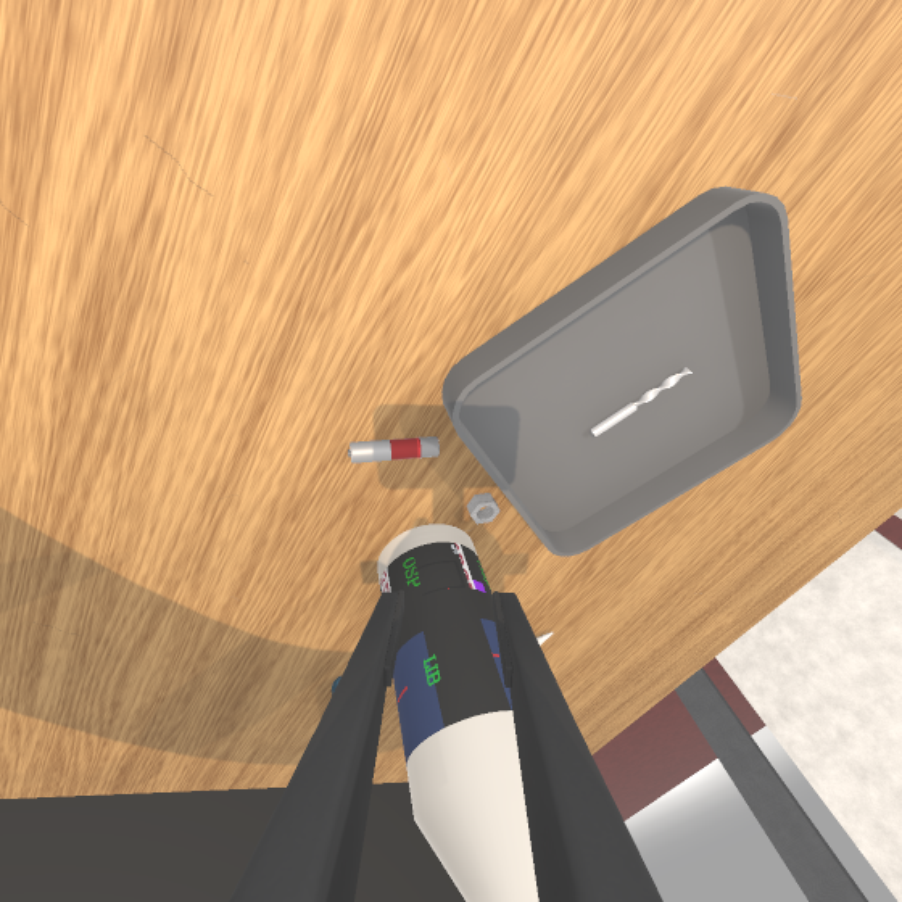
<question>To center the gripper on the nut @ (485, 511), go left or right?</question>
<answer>Right</answer>
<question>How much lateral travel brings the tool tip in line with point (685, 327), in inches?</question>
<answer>4.7 inches to the right</answer>
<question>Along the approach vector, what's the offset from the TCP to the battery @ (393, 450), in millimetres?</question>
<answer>118 millimetres</answer>
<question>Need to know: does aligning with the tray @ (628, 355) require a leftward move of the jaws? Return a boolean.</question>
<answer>False</answer>
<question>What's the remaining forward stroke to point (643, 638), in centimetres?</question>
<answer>27.0 centimetres</answer>
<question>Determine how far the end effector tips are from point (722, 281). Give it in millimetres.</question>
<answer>210 millimetres</answer>
